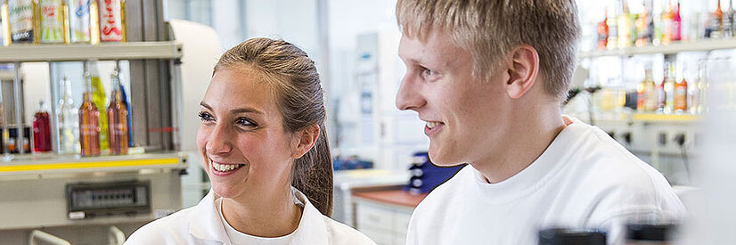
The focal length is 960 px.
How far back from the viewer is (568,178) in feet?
4.48

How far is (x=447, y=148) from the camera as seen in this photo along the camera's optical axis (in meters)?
1.40

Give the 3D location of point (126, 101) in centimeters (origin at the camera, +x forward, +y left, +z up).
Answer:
(353, 90, 8)

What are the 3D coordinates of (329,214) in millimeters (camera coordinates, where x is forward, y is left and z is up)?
(2278, 93, -219)

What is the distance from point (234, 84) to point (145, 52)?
4.82 ft

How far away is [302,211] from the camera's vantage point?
2.03m

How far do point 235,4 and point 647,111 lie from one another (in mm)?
5743

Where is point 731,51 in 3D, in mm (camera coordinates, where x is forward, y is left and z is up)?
(5187, -1897, 370)

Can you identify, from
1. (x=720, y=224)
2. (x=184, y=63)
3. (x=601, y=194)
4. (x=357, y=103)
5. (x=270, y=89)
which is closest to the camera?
(x=720, y=224)

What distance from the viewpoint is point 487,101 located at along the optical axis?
1380mm

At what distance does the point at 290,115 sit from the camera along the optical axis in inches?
79.2

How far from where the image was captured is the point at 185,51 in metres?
3.37

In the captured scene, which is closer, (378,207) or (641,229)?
(641,229)

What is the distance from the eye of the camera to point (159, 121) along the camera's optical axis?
3.58 m

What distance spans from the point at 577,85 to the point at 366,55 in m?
4.07

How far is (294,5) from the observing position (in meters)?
9.54

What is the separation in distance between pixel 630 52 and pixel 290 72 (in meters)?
3.76

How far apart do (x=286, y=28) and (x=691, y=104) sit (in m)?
5.08

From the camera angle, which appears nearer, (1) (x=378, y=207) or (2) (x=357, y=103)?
(1) (x=378, y=207)

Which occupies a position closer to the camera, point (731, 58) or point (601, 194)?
point (731, 58)

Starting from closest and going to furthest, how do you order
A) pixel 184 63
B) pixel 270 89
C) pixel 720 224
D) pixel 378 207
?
pixel 720 224 < pixel 270 89 < pixel 184 63 < pixel 378 207

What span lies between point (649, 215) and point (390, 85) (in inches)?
305

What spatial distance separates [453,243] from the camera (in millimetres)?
1498
